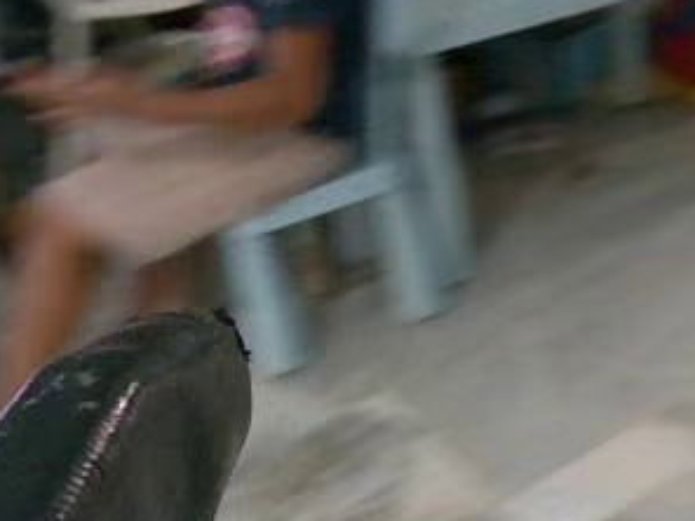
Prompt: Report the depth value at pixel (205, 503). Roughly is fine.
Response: 10 cm.

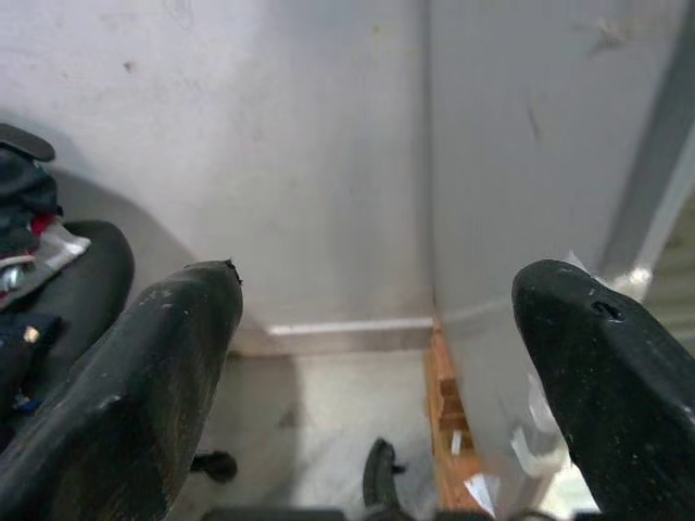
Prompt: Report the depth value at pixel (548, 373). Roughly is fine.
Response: 9 cm.

